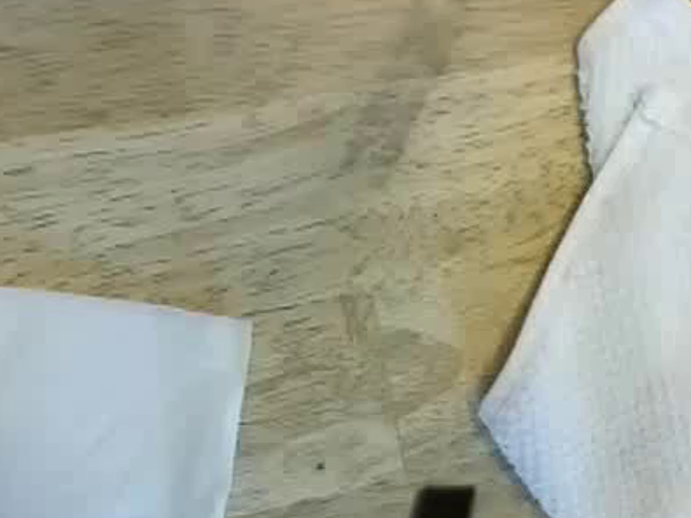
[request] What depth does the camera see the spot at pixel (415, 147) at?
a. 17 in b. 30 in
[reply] a.
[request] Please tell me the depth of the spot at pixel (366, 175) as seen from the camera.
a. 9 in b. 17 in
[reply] b.
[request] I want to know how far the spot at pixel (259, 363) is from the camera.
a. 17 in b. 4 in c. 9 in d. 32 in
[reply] a.
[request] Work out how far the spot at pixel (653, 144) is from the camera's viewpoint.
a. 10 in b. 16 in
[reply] b.
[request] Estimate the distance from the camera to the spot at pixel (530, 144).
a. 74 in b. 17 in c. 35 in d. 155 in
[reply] b.
